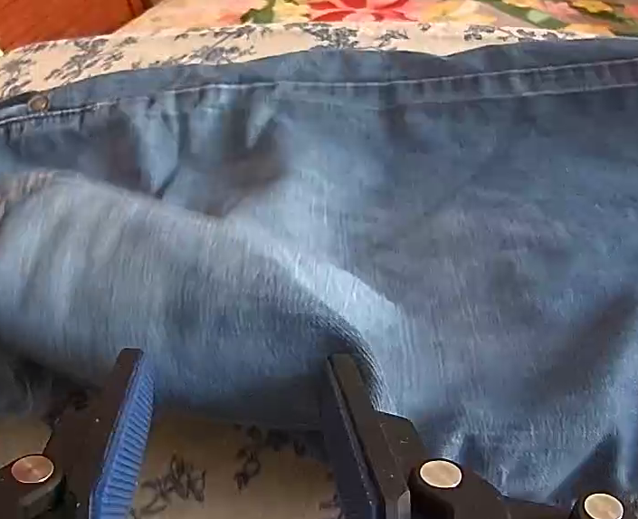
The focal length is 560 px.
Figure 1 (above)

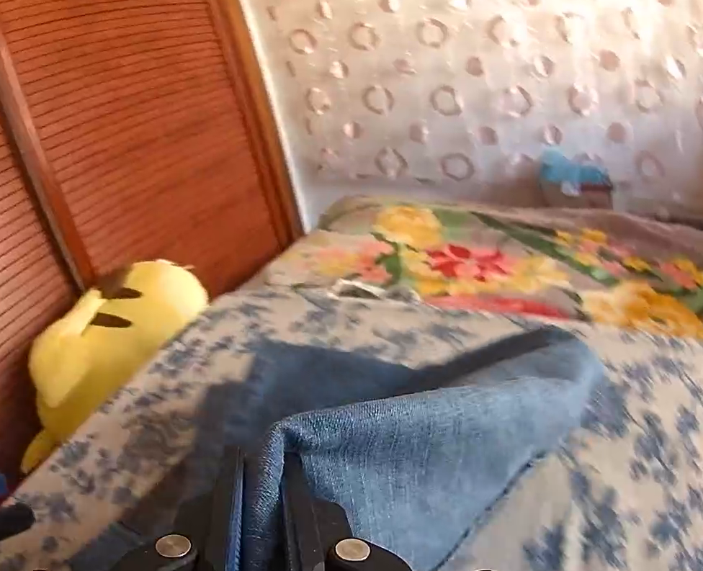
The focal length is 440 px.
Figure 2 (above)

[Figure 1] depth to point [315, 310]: 127 mm
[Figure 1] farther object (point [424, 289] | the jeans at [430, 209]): the jeans at [430, 209]
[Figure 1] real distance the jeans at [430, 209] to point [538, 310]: 71 mm
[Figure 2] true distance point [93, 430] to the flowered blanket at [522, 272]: 974 mm
